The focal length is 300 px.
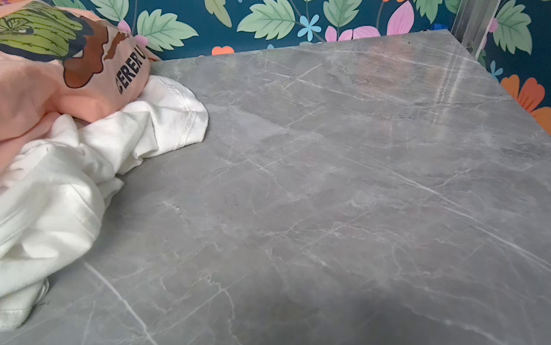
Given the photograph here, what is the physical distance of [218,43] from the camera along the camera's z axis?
0.402 metres

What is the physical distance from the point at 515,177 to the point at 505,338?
0.414 ft

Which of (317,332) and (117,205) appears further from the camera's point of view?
(117,205)

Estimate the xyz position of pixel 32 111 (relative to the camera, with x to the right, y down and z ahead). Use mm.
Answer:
(-179, -41, 224)

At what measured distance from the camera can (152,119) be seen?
0.917 ft

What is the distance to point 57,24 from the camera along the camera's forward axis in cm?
26.4

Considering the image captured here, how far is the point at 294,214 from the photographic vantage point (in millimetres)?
221

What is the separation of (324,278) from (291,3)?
320mm

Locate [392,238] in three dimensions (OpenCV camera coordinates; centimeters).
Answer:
(8.1, 4.3, 20.1)

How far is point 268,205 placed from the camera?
0.229 metres

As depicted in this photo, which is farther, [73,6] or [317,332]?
[73,6]

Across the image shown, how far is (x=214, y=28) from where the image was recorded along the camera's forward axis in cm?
39.3

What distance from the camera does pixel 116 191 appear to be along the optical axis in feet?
0.809

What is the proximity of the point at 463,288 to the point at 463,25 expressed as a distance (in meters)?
0.352

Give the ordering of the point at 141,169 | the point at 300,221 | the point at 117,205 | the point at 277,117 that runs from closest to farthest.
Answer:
the point at 300,221
the point at 117,205
the point at 141,169
the point at 277,117

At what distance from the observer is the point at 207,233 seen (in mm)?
216

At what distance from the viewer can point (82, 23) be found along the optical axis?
0.288m

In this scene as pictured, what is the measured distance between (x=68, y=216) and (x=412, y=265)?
0.723ft

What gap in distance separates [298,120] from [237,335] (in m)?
0.193

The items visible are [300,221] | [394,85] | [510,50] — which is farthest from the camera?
[510,50]

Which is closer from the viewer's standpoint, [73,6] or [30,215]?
[30,215]

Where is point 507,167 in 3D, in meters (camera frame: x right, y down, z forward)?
(0.186, -0.003, 0.236)

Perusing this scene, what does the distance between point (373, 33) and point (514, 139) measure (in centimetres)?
21.7
